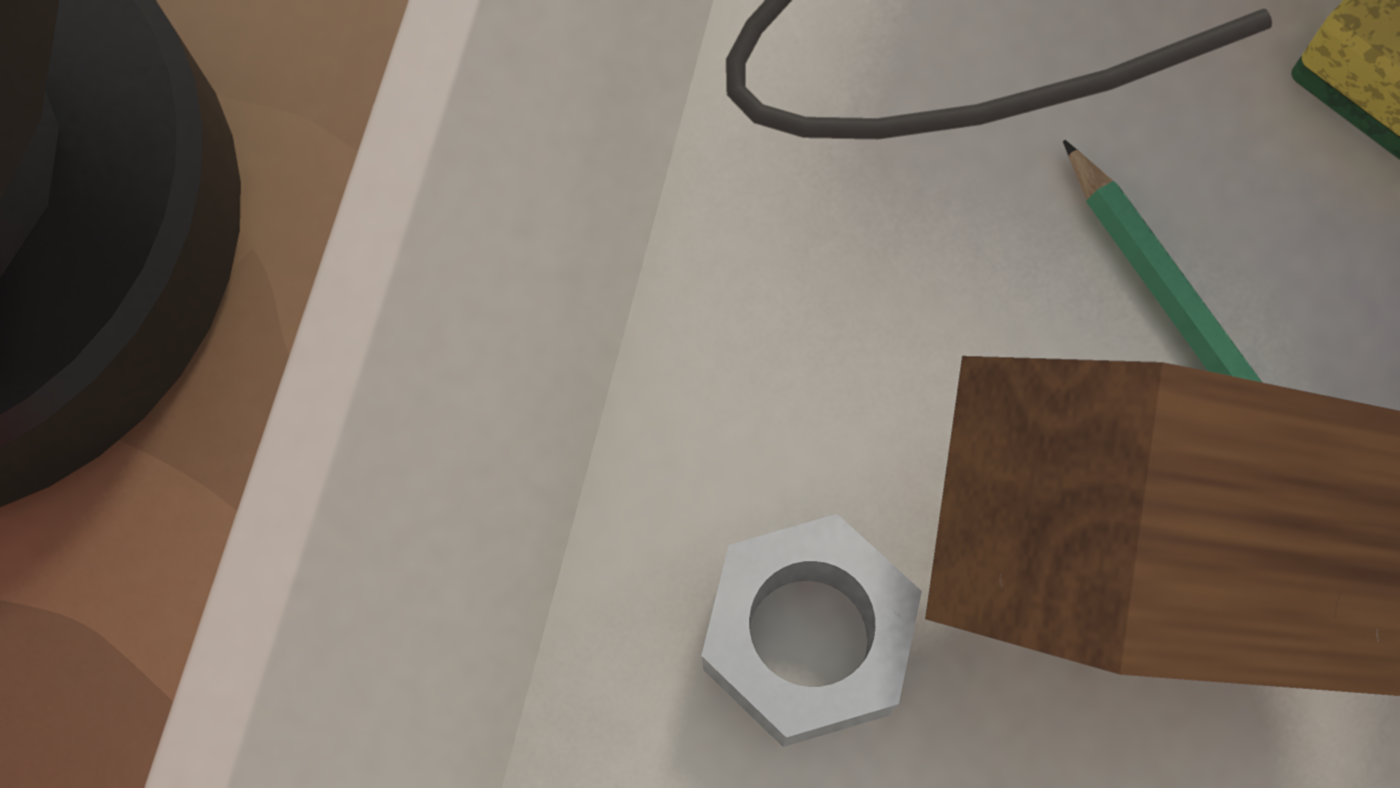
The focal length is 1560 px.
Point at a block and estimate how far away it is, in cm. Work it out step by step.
Position in the image: (1172, 524)
Endpoints: (1160, 677), (1184, 366)
Size in pixels = √((1184 - 1160)² + (677 - 366)²) = 312 px
True size ≈ 4.8 cm
Depth = focal length · true size / size in pixels = 1560 · 4.8 / 312 = 24.0 cm
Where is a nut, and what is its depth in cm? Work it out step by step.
Position in the image: (838, 569)
Endpoints: (783, 529), (840, 729)
Size in pixels = √((840 - 783)² + (729 - 529)²) = 208 px
True size ≈ 4.0 cm
Depth = focal length · true size / size in pixels = 1560 · 4.0 / 208 = 30.0 cm
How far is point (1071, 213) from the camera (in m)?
0.348
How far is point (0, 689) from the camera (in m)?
0.323
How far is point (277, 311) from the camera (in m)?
0.347
